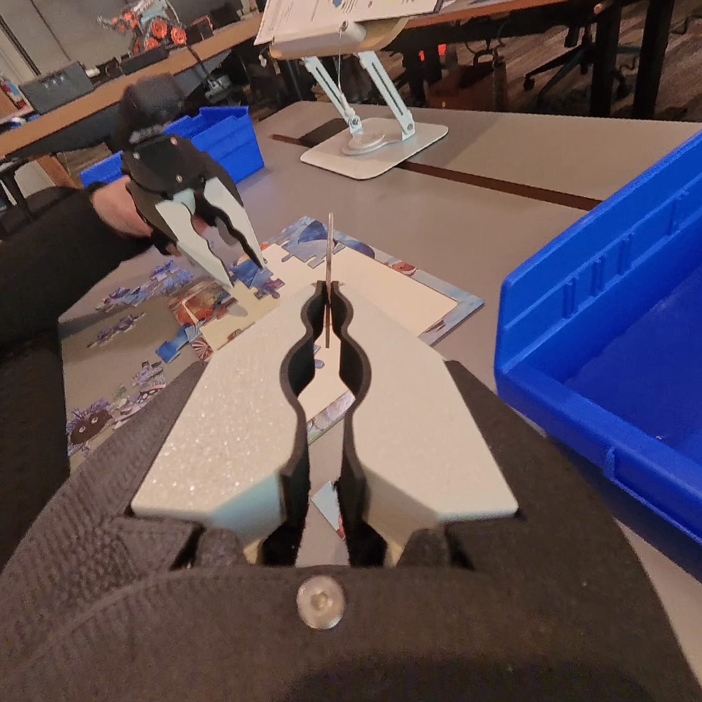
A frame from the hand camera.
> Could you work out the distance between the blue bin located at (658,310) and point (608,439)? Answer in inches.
5.8 in.
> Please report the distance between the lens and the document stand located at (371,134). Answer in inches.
25.4 in.
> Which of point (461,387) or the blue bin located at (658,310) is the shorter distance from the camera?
Point (461,387).
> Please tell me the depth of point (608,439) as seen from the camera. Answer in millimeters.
187 mm.
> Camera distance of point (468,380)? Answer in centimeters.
9.3 cm.
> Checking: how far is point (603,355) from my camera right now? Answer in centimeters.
27.0 cm.
